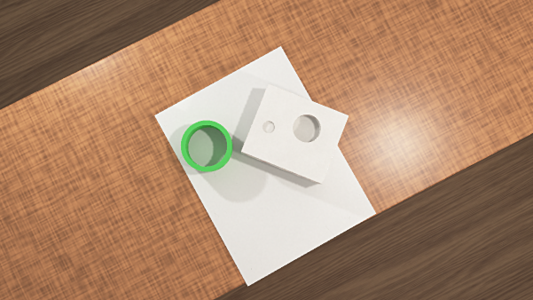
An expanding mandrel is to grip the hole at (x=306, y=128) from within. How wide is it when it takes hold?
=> ~5cm
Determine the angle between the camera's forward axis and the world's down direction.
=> ~4°
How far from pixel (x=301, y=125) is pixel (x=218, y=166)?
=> ~17cm
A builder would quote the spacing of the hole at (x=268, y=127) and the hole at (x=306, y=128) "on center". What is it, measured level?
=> ~7cm
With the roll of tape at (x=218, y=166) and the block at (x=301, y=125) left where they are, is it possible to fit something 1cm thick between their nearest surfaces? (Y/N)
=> Y
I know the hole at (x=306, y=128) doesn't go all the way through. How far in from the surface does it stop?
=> ~2cm
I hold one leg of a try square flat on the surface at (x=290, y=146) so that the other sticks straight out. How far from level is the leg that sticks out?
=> ~90°
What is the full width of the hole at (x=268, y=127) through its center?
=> ~2cm
